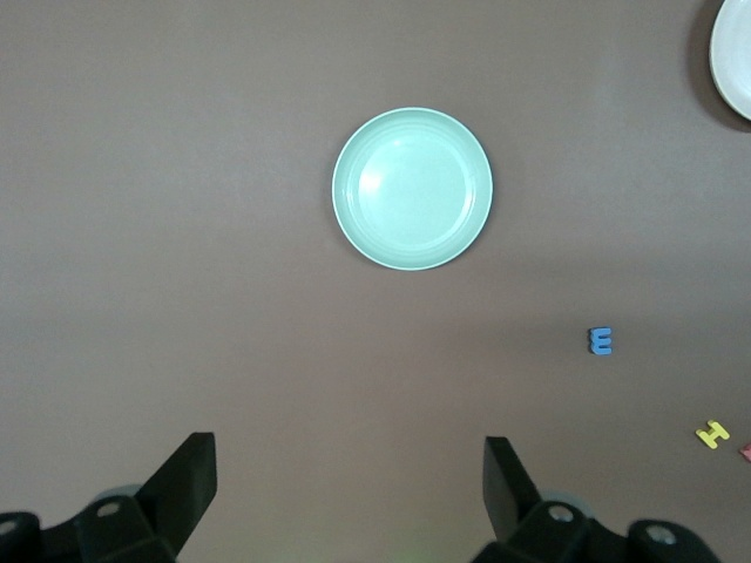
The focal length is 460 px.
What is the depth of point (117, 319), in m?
0.642
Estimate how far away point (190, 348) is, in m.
0.644
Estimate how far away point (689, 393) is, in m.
0.623
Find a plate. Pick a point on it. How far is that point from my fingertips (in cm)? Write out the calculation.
Where the fingertips would meet: at (350, 458), depth ~ 16.4 cm
Plate: at (413, 181), depth ~ 58.6 cm
Ahead = object depth - fingertip depth = 58.6 - 16.4 = 42.2 cm
Right of the fingertips ~ 5.5 cm
Down from the fingertips ~ -19.8 cm
Distance = sqrt(ahead**2 + right**2 + down**2) = sqrt(42.2**2 + 5.5**2 + (-19.8)**2) = 46.9 cm
